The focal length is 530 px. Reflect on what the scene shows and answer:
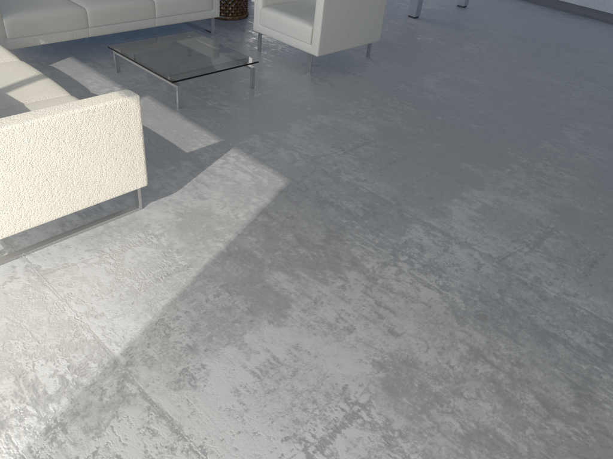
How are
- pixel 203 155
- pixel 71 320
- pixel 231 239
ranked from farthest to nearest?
pixel 203 155
pixel 231 239
pixel 71 320

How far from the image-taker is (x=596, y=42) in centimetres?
590

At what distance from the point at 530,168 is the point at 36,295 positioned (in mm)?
2789

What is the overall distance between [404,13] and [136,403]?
5.60 meters

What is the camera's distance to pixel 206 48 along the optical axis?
3.90 m

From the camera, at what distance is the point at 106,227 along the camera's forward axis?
239 centimetres

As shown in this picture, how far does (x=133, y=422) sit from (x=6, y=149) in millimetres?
1052

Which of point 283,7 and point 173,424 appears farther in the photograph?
point 283,7

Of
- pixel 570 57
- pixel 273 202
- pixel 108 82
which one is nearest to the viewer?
pixel 273 202

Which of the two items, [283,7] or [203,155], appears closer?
[203,155]

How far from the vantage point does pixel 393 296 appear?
2213mm

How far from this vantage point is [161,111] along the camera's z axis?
3.41m

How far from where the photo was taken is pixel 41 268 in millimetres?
2139

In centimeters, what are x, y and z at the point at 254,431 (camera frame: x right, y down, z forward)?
(-16, 63, 165)

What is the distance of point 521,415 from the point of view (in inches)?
70.8

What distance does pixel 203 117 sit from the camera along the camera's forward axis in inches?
134

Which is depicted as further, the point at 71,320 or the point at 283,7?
the point at 283,7

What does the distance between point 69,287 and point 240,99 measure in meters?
2.02

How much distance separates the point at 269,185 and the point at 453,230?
3.21ft

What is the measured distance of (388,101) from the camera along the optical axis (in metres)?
3.91

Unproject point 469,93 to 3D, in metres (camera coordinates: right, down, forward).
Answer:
(1.30, -1.08, 4.22)

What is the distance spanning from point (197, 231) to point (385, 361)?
1.04 m

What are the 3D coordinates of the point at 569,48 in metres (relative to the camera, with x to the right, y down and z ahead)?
(2.76, -1.90, 5.57)
